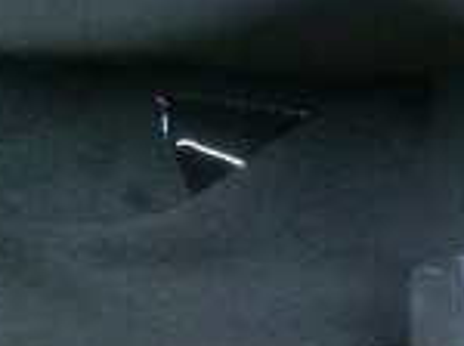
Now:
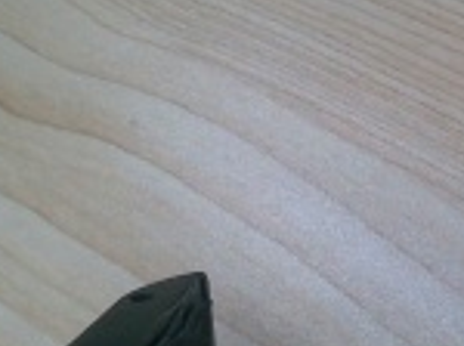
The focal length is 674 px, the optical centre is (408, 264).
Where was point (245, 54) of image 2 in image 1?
out of view
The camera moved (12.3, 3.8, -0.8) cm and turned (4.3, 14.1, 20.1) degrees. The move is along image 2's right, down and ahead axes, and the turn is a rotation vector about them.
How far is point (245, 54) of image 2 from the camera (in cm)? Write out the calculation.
In image 1: out of view, so can't triangulate
Depth by eye ≈ 13.9 cm
